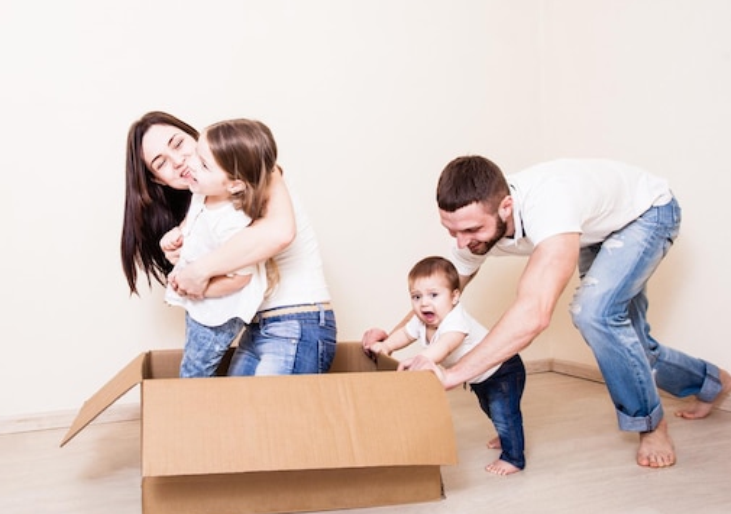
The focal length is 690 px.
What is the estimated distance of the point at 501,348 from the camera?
4.40ft

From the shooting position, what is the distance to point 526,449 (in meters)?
1.69

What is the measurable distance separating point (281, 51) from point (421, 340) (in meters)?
1.12

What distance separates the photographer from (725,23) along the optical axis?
194cm

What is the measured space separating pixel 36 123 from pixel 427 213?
4.30ft

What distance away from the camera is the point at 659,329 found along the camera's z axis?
2.21 m

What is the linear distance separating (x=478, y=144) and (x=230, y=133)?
133cm

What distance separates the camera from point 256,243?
1.43 meters

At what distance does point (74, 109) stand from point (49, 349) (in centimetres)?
72

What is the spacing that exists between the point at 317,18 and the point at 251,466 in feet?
5.30

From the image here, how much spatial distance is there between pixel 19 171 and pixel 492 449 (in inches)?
59.8

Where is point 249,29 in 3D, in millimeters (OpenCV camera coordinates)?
(-376, -738, 2204)

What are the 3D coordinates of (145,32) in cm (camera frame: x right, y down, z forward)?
(-68, -69, 207)

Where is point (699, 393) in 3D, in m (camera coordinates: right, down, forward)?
(0.89, 0.36, 1.88)

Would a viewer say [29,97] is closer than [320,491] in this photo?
No

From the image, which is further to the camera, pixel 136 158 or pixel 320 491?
pixel 136 158

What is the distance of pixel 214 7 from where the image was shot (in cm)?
215

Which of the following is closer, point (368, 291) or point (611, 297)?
point (611, 297)

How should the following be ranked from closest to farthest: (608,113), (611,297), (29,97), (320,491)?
(320,491) < (611,297) < (29,97) < (608,113)

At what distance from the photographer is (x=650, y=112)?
2.19m

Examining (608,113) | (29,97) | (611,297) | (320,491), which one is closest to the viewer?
(320,491)

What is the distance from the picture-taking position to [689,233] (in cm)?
208

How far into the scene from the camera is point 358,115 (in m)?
2.36
